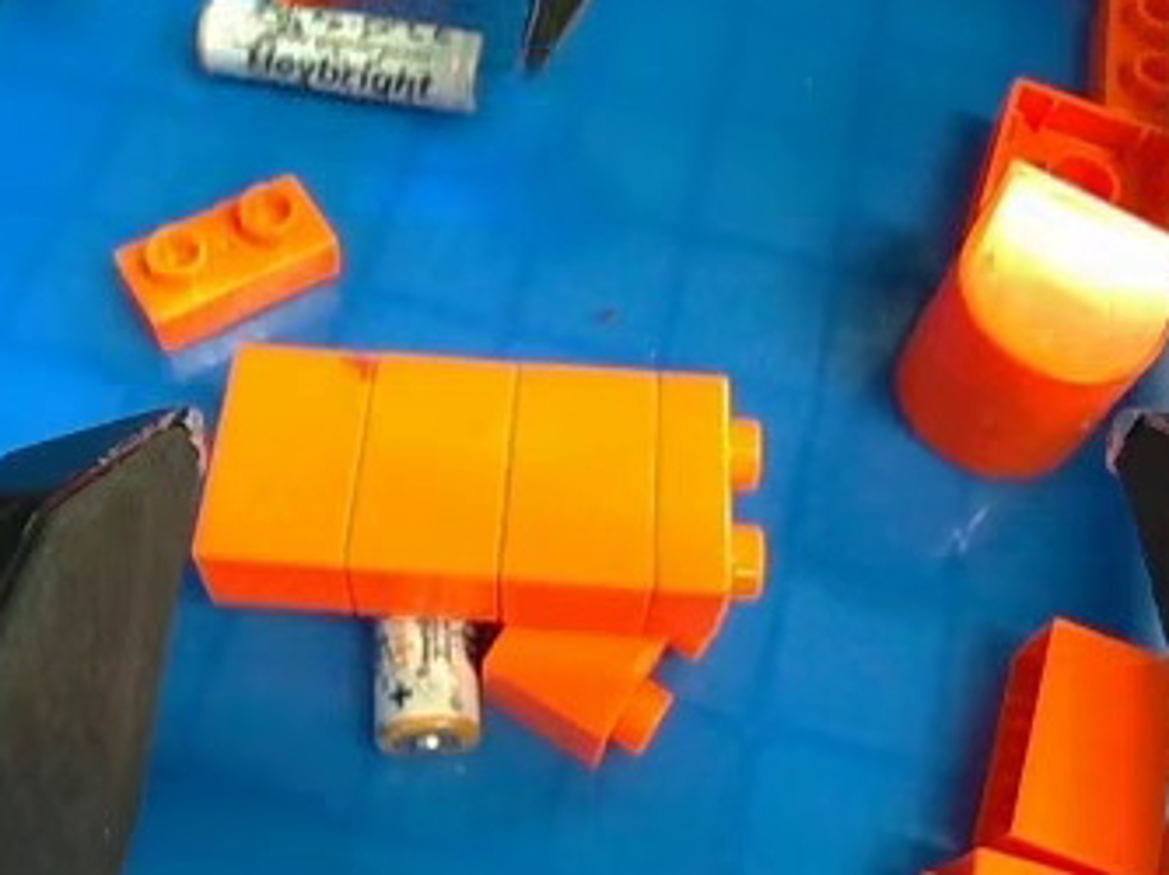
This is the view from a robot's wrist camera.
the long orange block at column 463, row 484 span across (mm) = 17
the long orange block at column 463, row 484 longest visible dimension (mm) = 32
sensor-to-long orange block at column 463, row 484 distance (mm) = 167
